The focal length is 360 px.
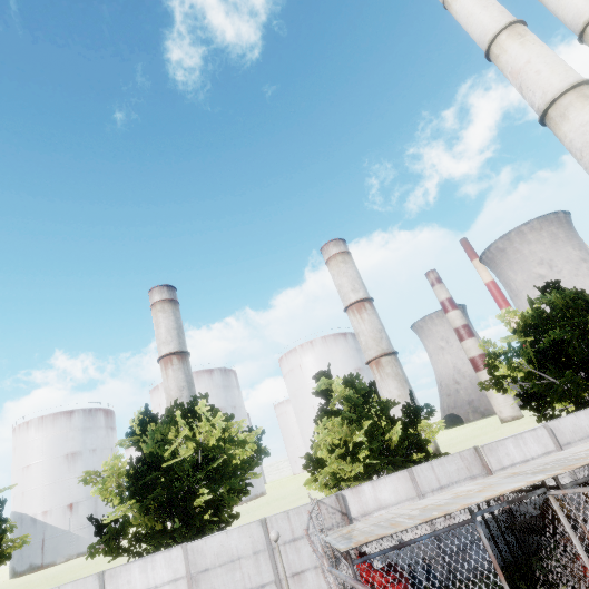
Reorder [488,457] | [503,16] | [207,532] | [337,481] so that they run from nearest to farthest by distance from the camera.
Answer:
1. [488,457]
2. [337,481]
3. [207,532]
4. [503,16]

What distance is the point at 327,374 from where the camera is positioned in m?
17.8

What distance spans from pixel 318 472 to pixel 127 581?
8202 millimetres

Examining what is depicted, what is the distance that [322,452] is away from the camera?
15353 millimetres

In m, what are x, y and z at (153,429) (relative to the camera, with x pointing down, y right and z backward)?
(6.91, -7.27, -17.57)

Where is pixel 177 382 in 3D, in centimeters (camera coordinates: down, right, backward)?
(1512, -2015, -5914)

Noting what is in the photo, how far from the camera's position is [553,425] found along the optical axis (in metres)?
15.1

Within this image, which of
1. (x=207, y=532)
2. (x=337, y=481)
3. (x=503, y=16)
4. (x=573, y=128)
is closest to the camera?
(x=337, y=481)

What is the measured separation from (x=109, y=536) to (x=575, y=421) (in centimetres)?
1992

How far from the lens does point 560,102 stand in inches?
809

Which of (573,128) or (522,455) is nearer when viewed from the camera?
(522,455)

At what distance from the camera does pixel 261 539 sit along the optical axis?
1240 centimetres

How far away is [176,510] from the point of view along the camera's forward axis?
1477cm

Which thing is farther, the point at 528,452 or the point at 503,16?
the point at 503,16

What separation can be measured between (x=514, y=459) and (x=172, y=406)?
47.5 ft

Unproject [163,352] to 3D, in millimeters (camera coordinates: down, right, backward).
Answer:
(10431, -23589, -61587)

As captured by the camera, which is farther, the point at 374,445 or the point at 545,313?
the point at 545,313

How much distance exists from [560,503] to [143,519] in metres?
14.2

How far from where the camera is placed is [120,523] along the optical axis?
49.4 feet

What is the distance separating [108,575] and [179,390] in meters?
49.2

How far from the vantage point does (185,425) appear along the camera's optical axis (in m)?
17.0

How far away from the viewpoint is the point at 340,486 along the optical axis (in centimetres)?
1579

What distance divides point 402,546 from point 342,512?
5519 mm
